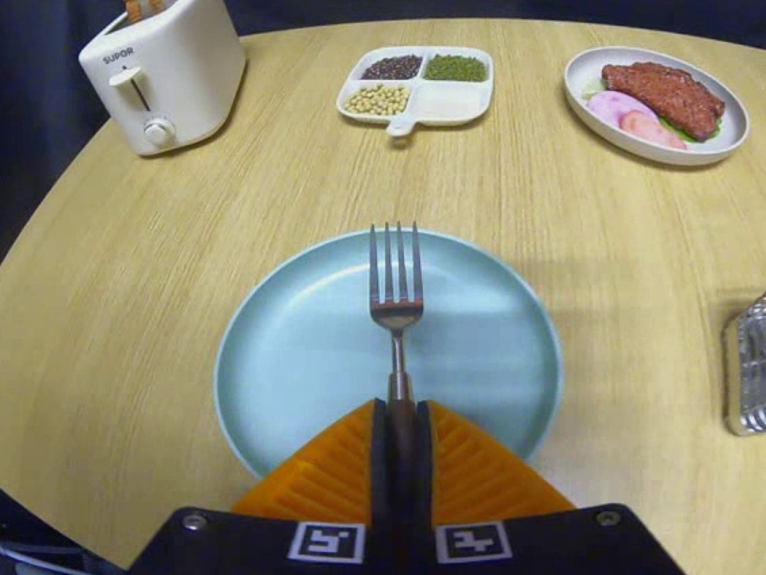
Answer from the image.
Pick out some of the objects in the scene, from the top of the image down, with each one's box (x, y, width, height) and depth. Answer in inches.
white divided dish: [336, 46, 159, 91]; 16.6 in
white divided dish: [564, 46, 184, 121]; 16.9 in
cooked meat steak: [602, 62, 122, 78]; 14.7 in
light blue plate: [214, 231, 347, 246]; 10.7 in

